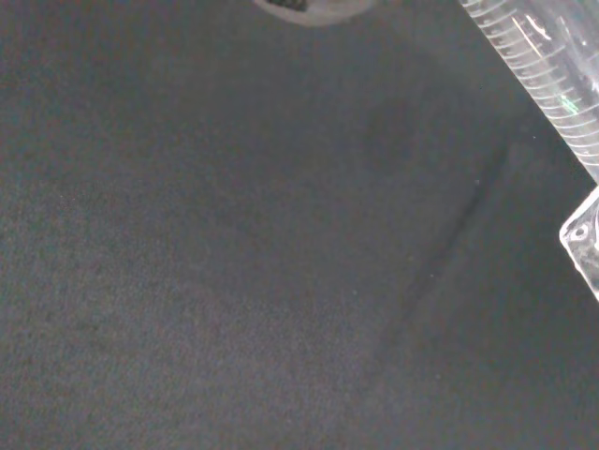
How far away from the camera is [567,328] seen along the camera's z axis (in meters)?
0.363

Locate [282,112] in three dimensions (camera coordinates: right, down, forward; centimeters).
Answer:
(-1.0, -5.6, 28.1)

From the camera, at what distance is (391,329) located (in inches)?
12.73

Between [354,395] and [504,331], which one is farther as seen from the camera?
[504,331]

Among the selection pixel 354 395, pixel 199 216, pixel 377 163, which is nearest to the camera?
pixel 199 216

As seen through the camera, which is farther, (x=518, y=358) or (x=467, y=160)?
(x=518, y=358)

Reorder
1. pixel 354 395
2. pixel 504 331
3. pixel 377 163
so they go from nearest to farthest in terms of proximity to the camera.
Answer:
pixel 377 163 → pixel 354 395 → pixel 504 331

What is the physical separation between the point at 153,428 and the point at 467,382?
18.4 cm

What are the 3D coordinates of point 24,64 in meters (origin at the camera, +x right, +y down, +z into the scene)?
(-0.117, -0.068, 0.243)

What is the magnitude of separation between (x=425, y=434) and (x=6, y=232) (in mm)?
254

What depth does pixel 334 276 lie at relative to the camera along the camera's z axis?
30.6 centimetres

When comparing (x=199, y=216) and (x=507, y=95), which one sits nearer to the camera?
(x=199, y=216)

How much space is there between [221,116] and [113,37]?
0.187 feet

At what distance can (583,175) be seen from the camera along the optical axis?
0.344 metres

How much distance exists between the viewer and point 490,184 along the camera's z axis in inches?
12.82

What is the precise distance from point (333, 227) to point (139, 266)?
100 mm

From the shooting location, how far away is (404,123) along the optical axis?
302mm

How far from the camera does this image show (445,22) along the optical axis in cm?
29.8

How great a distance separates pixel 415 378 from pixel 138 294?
16.6 cm

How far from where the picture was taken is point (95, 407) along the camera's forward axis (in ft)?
0.918

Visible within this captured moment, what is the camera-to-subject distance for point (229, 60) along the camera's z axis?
269 millimetres

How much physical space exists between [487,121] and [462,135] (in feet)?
0.054

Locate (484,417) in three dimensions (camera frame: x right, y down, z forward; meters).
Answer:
(0.112, 0.118, 0.356)
